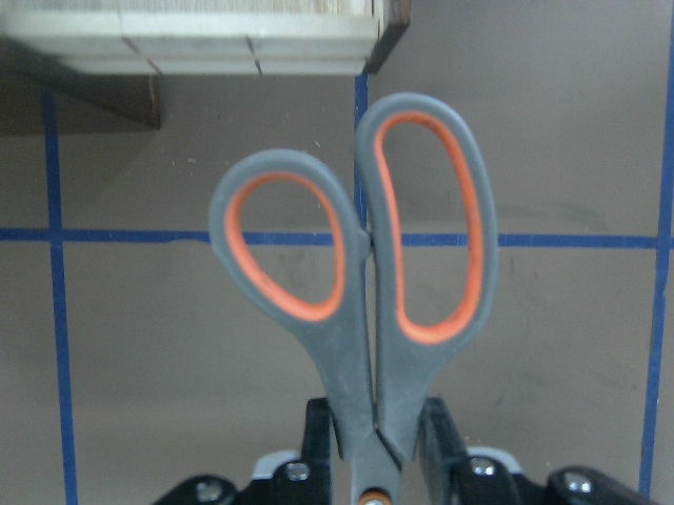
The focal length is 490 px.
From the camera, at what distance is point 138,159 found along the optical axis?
0.379m

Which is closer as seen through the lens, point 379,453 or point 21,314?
point 379,453

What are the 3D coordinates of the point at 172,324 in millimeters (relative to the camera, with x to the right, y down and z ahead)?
(-133, 57, 393)

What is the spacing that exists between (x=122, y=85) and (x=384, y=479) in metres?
0.284

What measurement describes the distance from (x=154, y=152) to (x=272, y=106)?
3.85 inches

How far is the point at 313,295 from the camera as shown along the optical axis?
389mm

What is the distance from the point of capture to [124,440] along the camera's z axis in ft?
1.323

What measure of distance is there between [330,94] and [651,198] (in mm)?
262

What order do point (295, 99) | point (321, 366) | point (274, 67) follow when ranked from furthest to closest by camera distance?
point (295, 99) → point (274, 67) → point (321, 366)

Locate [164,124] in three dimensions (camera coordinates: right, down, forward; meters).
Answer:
(-0.133, -0.100, 0.376)

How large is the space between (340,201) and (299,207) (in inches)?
9.62

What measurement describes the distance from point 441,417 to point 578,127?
0.313 metres

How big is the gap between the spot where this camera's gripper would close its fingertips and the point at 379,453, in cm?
1.1

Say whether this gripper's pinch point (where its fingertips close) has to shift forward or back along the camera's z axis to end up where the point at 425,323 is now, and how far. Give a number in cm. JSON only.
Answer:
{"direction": "forward", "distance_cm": 23.1}

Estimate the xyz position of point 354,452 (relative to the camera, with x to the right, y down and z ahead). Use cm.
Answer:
(0.5, 6.1, 15.1)

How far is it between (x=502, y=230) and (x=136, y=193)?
288mm

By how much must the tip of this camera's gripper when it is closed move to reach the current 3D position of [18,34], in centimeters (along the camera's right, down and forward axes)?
(-14.3, -14.8, 3.7)

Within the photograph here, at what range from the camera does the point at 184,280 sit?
1.275ft

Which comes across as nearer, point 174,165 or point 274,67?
point 274,67

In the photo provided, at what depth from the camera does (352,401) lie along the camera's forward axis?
0.478ft

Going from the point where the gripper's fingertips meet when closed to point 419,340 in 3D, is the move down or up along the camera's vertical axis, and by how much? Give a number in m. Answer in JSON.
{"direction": "up", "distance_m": 0.033}

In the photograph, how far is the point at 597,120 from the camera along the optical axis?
1.224 feet

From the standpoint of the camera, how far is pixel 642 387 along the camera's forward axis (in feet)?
1.297

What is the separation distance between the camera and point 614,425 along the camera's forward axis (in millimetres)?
399

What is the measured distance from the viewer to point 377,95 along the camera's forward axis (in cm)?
37.2

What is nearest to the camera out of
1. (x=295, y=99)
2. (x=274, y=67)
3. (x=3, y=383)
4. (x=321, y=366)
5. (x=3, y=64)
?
(x=321, y=366)
